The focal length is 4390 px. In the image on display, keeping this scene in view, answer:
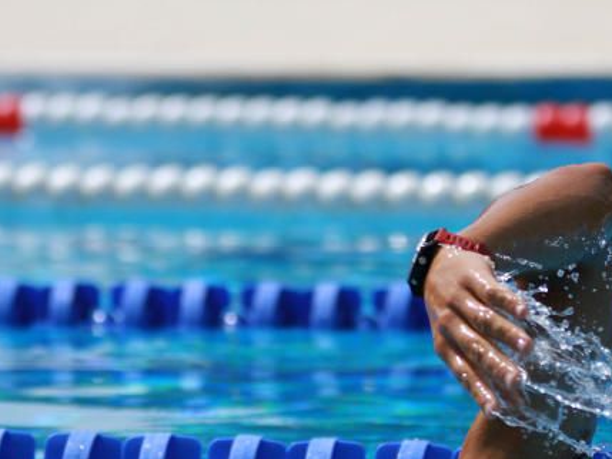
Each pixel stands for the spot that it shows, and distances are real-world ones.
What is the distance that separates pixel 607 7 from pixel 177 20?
203 centimetres

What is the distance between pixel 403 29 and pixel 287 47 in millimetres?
1069

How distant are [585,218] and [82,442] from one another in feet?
8.49

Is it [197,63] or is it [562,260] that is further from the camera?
[197,63]

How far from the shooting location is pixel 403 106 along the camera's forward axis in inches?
697

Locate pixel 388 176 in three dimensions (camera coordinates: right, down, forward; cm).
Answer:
(31, -20, 1621)

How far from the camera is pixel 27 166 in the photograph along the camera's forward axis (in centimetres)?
1645

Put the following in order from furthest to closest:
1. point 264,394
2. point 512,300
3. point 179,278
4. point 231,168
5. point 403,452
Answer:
point 231,168 → point 179,278 → point 264,394 → point 403,452 → point 512,300

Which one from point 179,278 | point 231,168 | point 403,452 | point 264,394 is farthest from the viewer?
point 231,168

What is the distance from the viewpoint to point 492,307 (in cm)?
607

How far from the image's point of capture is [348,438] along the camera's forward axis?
1001 cm

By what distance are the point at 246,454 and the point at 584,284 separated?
224cm

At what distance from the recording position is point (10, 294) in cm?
1203

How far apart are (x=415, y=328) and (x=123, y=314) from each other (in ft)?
2.63

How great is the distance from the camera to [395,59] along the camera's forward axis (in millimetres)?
18547

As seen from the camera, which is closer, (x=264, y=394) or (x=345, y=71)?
(x=264, y=394)

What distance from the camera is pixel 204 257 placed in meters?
14.0

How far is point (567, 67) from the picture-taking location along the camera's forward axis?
694 inches

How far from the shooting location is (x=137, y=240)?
14.6 m

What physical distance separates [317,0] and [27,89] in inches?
128

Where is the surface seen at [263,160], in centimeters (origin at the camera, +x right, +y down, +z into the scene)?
(-17, -27, 1706)

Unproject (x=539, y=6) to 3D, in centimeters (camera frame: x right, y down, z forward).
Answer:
(111, -106, 2085)

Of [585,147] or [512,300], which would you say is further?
[585,147]
